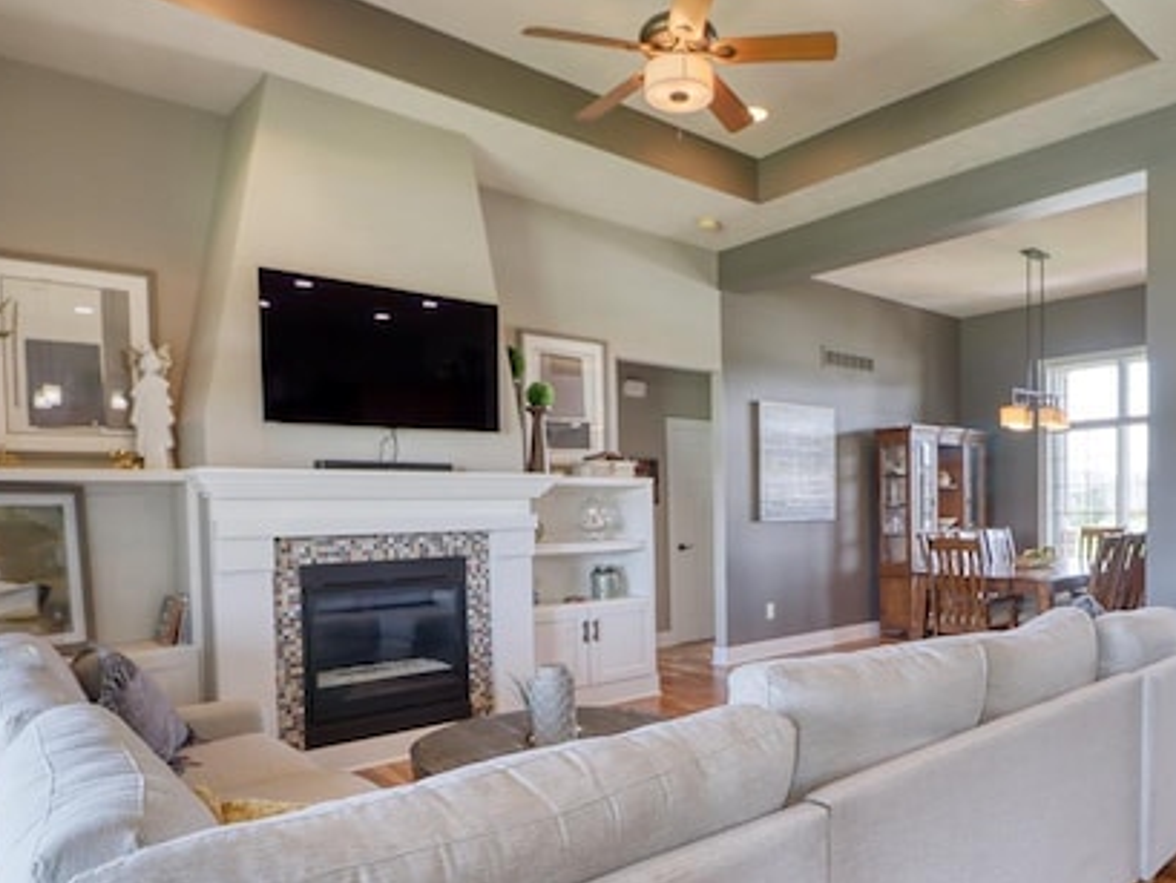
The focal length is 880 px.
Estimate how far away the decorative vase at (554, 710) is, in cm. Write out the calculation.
Edges: (551, 663), (551, 745)
Real size ≈ 24.9 cm
Apparent size = 745 − 663 = 82 px
Distance from the camera = focal length × real size ÷ apparent size = 880 × 24.9 ÷ 82 = 267.2 cm
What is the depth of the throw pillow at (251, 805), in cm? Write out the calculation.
Edges: (192, 786), (299, 806)
Real size ≈ 19.1 cm
Apparent size = √((299 − 192)² + (806 − 786)²) = 109 px
Distance from the camera = focal length × real size ÷ apparent size = 880 × 19.1 ÷ 109 = 154.2 cm
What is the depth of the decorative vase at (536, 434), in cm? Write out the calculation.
Edges: (537, 403), (536, 473)
Real size ≈ 39.3 cm
Apparent size = √((537 − 536)² + (473 − 403)²) = 70 px
Distance from the camera = focal length × real size ÷ apparent size = 880 × 39.3 ÷ 70 = 494.1 cm
